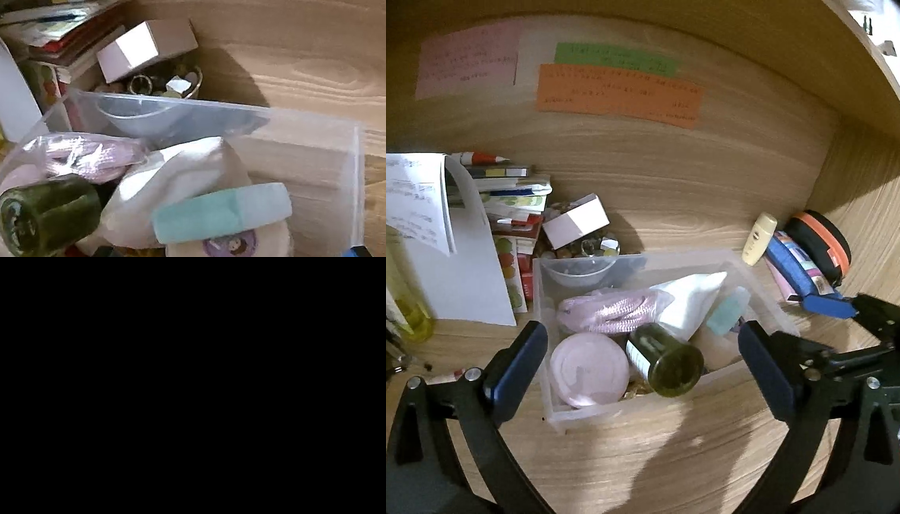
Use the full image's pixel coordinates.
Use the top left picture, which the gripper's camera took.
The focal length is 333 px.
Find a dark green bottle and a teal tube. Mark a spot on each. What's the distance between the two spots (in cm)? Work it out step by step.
Dark green bottle: at (48, 217), depth ≈ 14.4 cm
Teal tube: at (220, 215), depth ≈ 16.2 cm
Offset across the image ≈ 8.4 cm
Depth offset = 16.2 − 14.4 = 1.8 cm
Straight-line distance = √(offset across the image² + depth offset²) = √(8.4² + 1.8²) = 8.6 cm
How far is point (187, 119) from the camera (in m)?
0.26
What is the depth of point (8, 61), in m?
0.24
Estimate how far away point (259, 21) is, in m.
0.29
